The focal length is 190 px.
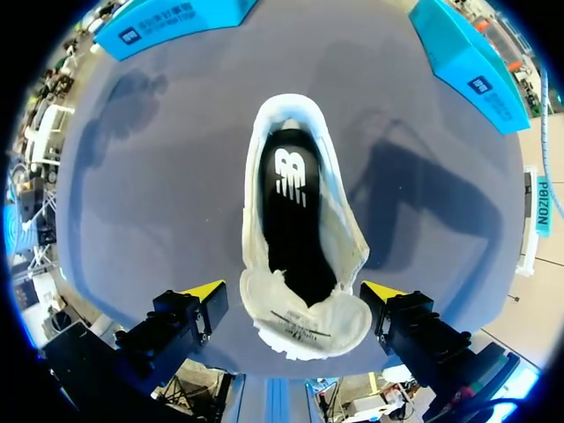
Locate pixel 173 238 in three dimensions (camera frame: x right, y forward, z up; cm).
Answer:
(-16.9, 21.8, -3.0)

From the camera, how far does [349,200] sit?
229 mm

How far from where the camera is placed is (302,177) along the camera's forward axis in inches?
7.10

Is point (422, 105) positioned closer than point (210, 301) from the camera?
No

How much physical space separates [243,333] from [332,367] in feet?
0.57

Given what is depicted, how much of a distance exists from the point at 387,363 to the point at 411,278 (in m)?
0.21

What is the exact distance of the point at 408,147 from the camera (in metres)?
0.23

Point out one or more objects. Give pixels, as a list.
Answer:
- black insole (286, 203)

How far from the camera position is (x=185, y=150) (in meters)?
0.21

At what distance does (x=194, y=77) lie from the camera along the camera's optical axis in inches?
7.88

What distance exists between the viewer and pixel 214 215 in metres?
0.22

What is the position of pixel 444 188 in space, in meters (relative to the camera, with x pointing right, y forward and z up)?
(0.256, 0.237, 0.049)

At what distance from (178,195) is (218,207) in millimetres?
63

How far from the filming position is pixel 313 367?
0.25m

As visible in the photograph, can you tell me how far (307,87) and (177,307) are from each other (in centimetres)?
27.5

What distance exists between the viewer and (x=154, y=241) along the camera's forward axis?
21.7 cm

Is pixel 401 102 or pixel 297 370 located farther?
pixel 297 370

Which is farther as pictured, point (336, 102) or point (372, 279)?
point (372, 279)
